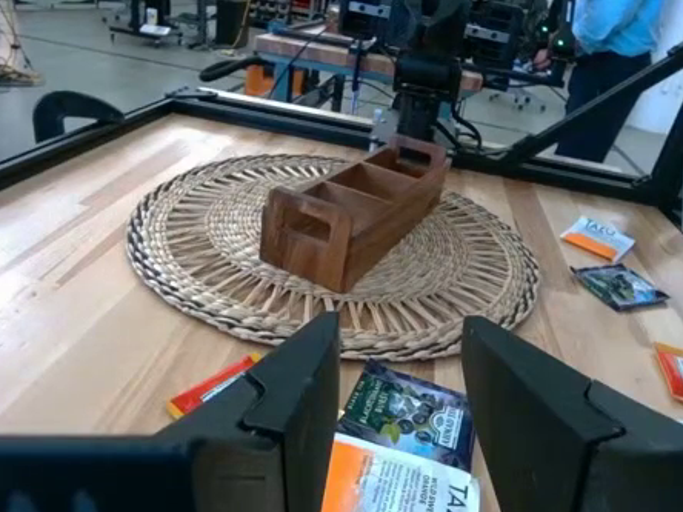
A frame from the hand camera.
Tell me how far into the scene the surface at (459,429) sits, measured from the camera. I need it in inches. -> 10.9 inches
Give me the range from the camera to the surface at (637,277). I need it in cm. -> 45.8 centimetres
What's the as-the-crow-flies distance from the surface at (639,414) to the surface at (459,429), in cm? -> 22.9 centimetres
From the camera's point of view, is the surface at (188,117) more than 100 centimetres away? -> no
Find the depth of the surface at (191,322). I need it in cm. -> 33.8 centimetres
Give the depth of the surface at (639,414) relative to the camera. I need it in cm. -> 6.3 centimetres
